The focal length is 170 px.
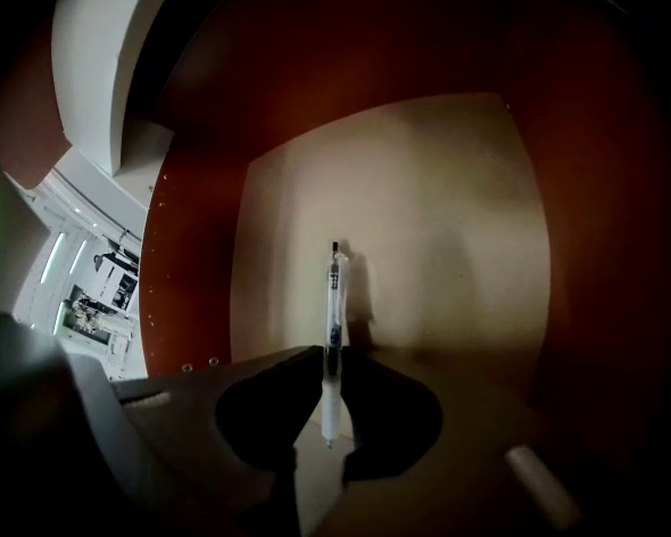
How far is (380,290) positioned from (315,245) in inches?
2.39

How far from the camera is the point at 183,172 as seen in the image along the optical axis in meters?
0.125

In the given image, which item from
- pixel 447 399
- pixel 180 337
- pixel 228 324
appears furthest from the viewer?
pixel 228 324

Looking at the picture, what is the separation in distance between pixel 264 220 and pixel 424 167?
0.150m

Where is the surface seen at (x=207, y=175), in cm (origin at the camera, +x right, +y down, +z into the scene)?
(-14.3, -10.3, 14.9)

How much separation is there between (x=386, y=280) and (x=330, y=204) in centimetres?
7.3

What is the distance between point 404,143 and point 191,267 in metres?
0.222

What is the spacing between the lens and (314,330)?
0.420 ft

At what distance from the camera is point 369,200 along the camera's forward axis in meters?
0.116

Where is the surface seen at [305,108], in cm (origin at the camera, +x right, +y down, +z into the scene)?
(-2.8, -15.1, 12.4)

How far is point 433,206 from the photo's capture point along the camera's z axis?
96 millimetres

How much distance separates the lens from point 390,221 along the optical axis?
0.108 meters

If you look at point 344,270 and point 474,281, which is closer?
point 474,281

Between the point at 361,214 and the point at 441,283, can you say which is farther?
the point at 361,214

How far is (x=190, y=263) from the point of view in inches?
5.57

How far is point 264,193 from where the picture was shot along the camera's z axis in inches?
6.64

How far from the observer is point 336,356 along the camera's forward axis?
114 mm

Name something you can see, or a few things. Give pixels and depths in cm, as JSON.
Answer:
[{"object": "drawer", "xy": [445, 178], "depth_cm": 9.3}, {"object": "pen", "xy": [333, 300], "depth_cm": 12.1}]
